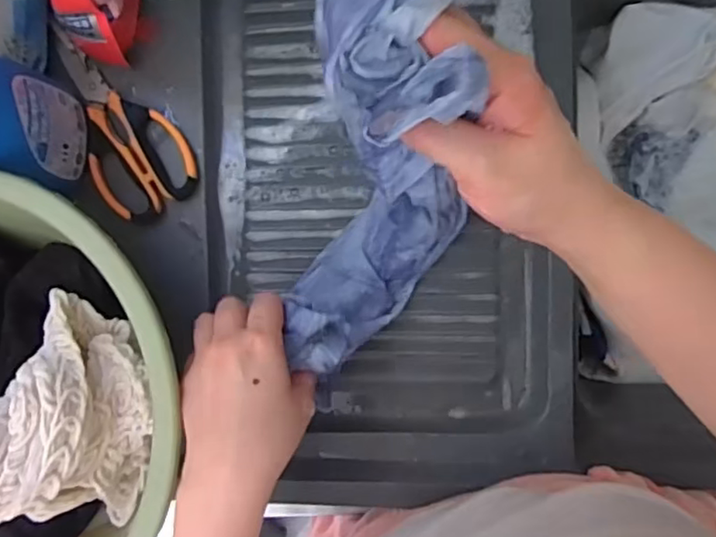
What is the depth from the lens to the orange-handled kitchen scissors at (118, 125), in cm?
53.5
